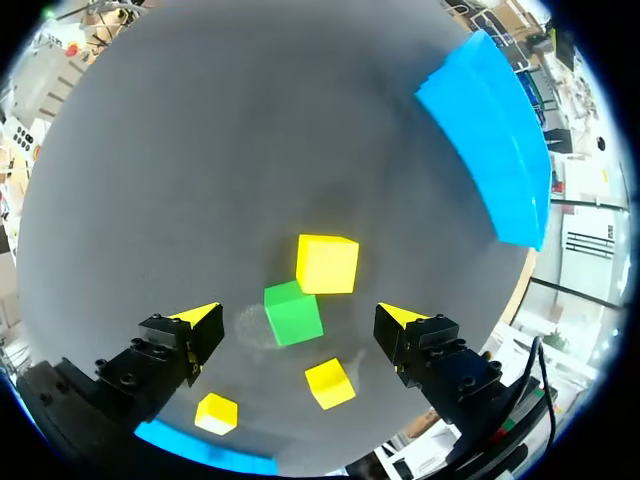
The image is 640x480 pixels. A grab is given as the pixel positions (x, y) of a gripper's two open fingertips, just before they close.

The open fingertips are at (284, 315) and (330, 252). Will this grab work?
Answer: No

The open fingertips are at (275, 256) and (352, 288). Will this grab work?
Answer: Yes

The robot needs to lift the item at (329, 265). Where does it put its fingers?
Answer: [[273, 335], [343, 226]]

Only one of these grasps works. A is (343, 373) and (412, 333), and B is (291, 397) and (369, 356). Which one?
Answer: B

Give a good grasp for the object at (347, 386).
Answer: [[300, 390], [357, 366]]

